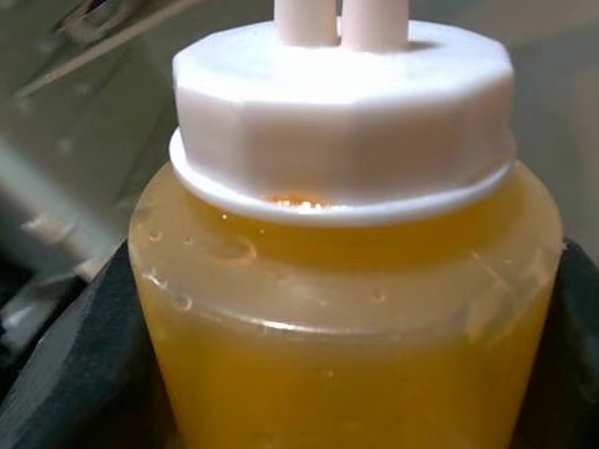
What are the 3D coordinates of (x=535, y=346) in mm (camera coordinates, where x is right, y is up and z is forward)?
(28, -14, 65)

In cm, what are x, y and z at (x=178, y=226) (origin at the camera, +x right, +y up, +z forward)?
(-1.4, 0.0, 6.2)

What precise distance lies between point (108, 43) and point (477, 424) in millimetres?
540

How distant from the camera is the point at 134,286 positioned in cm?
6.4

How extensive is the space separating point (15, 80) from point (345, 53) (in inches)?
25.36

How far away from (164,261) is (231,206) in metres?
0.01

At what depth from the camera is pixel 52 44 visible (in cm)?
64.6

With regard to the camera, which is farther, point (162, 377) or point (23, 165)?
point (23, 165)

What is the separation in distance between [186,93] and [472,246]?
36 millimetres

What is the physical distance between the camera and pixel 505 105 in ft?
0.20

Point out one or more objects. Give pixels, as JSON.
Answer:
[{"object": "white twin-nozzle cap", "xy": [342, 122]}]

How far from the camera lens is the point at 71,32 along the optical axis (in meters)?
0.54

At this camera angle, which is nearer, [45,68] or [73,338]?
[73,338]

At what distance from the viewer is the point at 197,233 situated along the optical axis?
0.06 m

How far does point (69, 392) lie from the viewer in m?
0.06

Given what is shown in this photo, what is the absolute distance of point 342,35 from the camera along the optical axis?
6.2 cm

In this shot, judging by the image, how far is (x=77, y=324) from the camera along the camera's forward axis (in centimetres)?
6.1
